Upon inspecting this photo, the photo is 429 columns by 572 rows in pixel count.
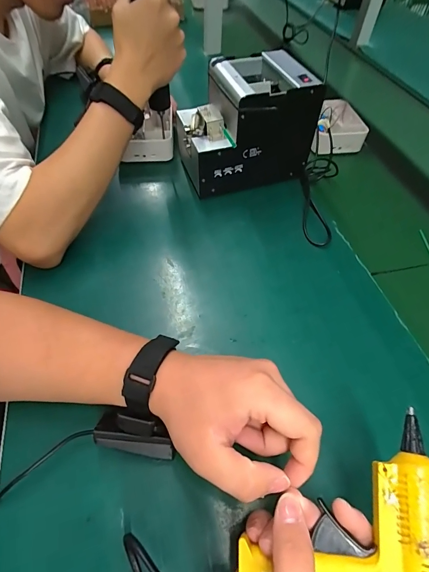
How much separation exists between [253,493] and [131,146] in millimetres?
519

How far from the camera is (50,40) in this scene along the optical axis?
0.69 meters

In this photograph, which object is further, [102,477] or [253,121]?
[253,121]

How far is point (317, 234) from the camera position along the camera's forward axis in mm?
456

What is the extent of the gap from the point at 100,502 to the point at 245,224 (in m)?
0.38

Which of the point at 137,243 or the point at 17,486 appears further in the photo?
the point at 137,243

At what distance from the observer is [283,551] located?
18.8 centimetres

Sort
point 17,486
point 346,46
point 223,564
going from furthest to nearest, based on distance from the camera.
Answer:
point 346,46, point 17,486, point 223,564

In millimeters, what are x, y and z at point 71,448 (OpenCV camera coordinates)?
(-134, 152, 299)

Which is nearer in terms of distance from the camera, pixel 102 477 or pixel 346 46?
pixel 102 477

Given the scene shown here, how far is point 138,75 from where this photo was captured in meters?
0.40

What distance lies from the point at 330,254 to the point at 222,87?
0.896 feet

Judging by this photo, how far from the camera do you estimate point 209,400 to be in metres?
0.23

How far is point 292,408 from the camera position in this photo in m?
0.22

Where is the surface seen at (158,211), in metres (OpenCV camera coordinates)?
(-0.087, -0.117, 0.500)

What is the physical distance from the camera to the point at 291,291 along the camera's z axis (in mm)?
402

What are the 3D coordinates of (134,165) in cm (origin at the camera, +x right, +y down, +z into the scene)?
(-14.1, -21.1, 56.3)

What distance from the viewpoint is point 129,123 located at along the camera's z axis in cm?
40.8

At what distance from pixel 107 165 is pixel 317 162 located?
0.34 metres

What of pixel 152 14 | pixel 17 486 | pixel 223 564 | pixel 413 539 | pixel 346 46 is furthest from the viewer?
pixel 346 46

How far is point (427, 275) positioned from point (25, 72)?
2.253 ft

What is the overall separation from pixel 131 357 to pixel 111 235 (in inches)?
9.82

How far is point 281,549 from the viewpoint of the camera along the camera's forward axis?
7.44 inches
